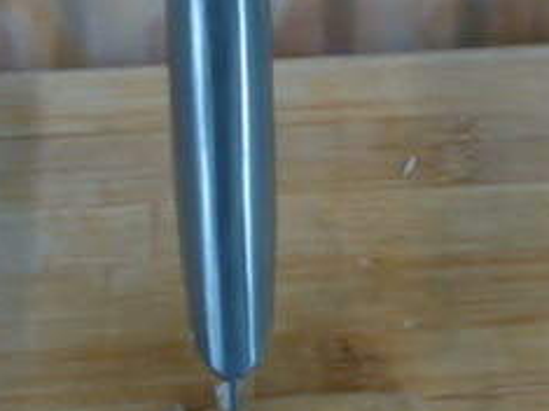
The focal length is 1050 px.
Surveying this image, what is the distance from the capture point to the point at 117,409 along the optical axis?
0.982 feet

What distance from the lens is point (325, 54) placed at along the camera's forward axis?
0.314 metres

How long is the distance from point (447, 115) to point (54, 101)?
111 millimetres

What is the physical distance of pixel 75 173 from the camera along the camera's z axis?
0.967 ft

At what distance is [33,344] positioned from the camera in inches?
11.67

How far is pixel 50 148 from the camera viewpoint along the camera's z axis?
294 mm

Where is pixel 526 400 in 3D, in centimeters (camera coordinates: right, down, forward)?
(7.2, 5.6, 30.7)

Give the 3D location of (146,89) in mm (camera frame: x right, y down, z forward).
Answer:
(-36, -33, 295)

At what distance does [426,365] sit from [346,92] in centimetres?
8.1

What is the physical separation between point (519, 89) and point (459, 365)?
0.081 meters

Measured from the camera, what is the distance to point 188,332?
0.982 feet

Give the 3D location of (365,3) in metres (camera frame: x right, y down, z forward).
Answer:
(0.027, -0.060, 0.314)

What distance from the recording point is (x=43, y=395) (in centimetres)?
29.8

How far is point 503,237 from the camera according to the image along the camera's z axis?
11.97 inches

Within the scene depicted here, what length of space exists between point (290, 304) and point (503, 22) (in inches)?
4.17

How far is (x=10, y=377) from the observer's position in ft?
0.973
